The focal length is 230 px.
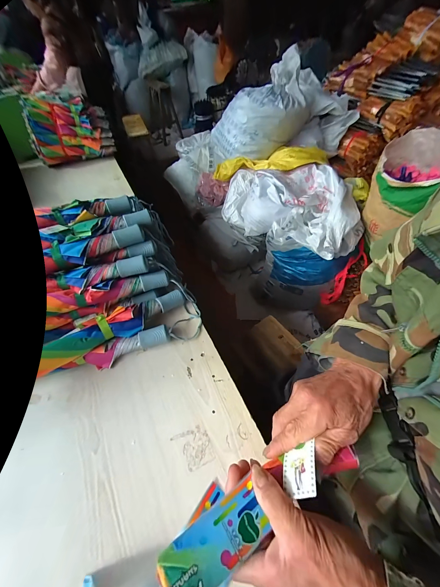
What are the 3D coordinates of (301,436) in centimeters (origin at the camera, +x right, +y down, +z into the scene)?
(9.7, 16.9, 27.1)

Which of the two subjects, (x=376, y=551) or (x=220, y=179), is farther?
(x=220, y=179)

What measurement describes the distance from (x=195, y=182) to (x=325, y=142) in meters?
0.902

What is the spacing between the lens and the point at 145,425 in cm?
38.5

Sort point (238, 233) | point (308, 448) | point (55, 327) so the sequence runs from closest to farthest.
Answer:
point (308, 448) → point (55, 327) → point (238, 233)

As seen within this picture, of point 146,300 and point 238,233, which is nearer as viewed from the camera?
point 146,300

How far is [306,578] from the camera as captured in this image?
200mm

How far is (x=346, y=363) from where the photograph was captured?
0.321 m

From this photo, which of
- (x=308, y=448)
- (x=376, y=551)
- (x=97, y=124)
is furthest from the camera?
(x=97, y=124)

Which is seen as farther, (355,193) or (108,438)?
(355,193)

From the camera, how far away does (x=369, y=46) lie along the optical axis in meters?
1.533

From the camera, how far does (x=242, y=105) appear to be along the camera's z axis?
1305 mm

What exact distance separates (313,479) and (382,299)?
274 mm

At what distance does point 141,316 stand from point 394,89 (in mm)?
2019

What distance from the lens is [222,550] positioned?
0.213m

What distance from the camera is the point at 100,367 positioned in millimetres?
450

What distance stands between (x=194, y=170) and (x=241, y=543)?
163.4 cm

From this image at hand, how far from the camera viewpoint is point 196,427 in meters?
0.386

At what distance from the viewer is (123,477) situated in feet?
1.140

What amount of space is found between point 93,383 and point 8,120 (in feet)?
3.686

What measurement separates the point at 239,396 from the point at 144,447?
0.576ft

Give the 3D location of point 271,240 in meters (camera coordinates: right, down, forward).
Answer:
(0.261, -0.267, 1.162)

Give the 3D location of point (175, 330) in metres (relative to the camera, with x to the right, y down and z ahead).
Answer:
(-0.097, 0.081, 0.492)
